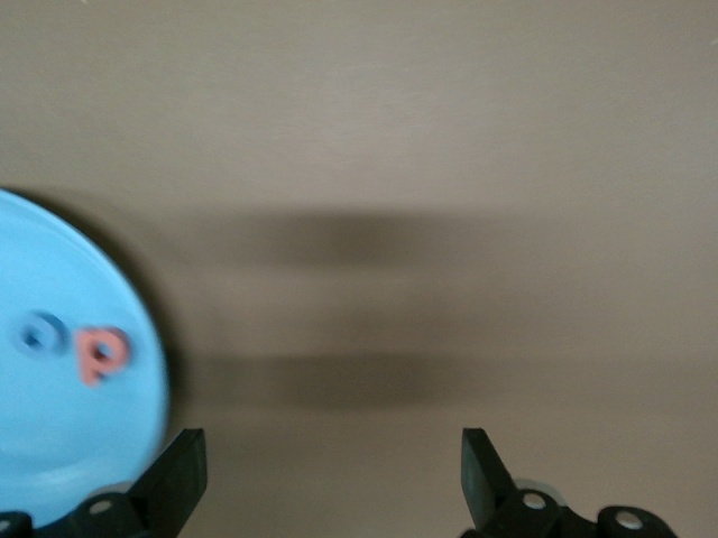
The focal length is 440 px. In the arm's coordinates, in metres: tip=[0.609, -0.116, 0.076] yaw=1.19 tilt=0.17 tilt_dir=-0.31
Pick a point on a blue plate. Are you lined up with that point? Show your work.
Blue plate: at (75, 436)
Where the gripper would land: (342, 347)
Offset right in the image ≈ -0.152 m
Offset up in the image ≈ -0.046 m
Image right, in the arm's axes = (cos(yaw), sin(yaw)) = (cos(1.19), sin(1.19)) = (0.372, 0.928)
Image up, in the arm's axes = (-sin(yaw), cos(yaw)) = (-0.928, 0.372)
Move = offset right × image right + offset up × image up = -0.152 × (0.372, 0.928) + (-0.046) × (-0.928, 0.372) = (-0.014, -0.158) m
New position = tip + move = (0.609, -0.116) + (-0.014, -0.158) = (0.595, -0.274) m
Length of the move = √((-0.014)² + (-0.158)²) = 0.159 m
Lined up (within 0.02 m)? 0.159 ≥ 0.02, so no
